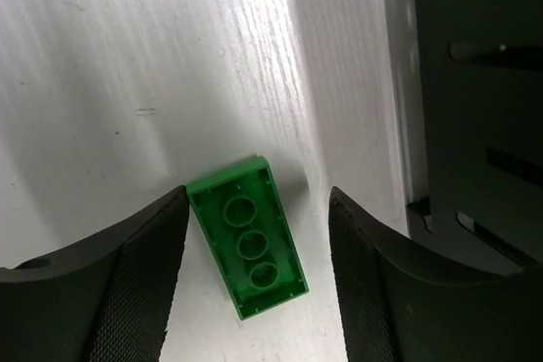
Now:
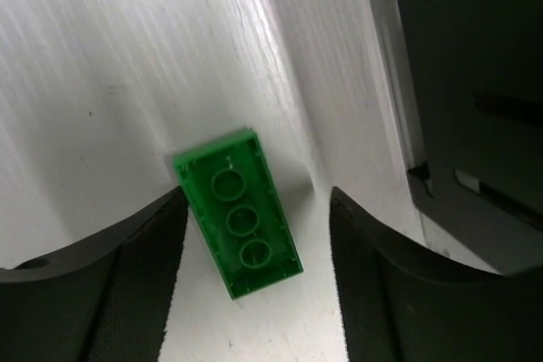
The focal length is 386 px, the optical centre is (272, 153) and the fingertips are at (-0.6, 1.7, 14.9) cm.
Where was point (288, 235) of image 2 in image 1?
[296, 258]
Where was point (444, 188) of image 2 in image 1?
[444, 226]
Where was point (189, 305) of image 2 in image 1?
[191, 324]
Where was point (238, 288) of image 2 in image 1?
[247, 309]
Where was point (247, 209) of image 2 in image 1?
[256, 234]
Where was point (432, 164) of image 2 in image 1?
[434, 202]
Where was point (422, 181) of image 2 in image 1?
[422, 216]
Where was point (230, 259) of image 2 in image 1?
[239, 281]
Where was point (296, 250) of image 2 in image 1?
[303, 271]
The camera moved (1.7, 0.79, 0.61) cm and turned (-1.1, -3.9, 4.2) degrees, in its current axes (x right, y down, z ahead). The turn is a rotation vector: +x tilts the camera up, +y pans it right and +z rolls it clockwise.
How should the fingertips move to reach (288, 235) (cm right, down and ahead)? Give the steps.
Match in image 1: (296, 258)
Lens distortion: small
With the camera's turn undone = (296, 258) rotated by (1.1, 3.9, -4.2) degrees = (330, 248)
Disparity in x = 330 − 288 = 42 px
Pixels from centre = 330 − 272 = 58 px
Depth = (focal length × move right − pixels from centre × move ahead) ÷ disparity = (386 × 1.7 − 58 × 0.61) ÷ 42 = (656.2 − 35.38) ÷ 42 = 620.82 ÷ 42 = 14.8 cm
Right of the camera = (x − centre x) × depth ÷ focal length = (288 − 272) × 14.8 ÷ 386 = 0.6 cm
Down from the camera = (y − centre y) × depth ÷ focal length = (235 − 153) × 14.8 ÷ 386 = 3.1 cm
From the fingertips = (right, down, depth) − fingertips = (0.6, 3.1, 14.8) − (-0.6, 1.7, 14.9) = (1.2, 1.4, -0.1) cm
Is that point where the fingertips would close? yes
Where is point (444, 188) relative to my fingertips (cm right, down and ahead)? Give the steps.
Match in image 1: (444, 226)
Lens distortion: small
With the camera's turn undone = (444, 226) rotated by (1.1, 3.9, -4.2) degrees = (481, 207)
Disparity in x = 481 − 444 = 37 px
Pixels from centre = 481 − 272 = 209 px
Depth = (focal length × move right − pixels from centre × move ahead) ÷ disparity = (386 × 1.7 − 209 × 0.61) ÷ 37 = (656.2 − 127.49) ÷ 37 = 528.71 ÷ 37 = 14.3 cm
Right of the camera = (x − centre x) × depth ÷ focal length = (444 − 272) × 14.3 ÷ 386 = 6.4 cm
Down from the camera = (y − centre y) × depth ÷ focal length = (188 − 153) × 14.3 ÷ 386 = 1.3 cm
From the fingertips = (right, down, depth) − fingertips = (6.4, 1.3, 14.3) − (-0.6, 1.7, 14.9) = (7.0, -0.4, -0.6) cm
Is that point where the fingertips would close? no
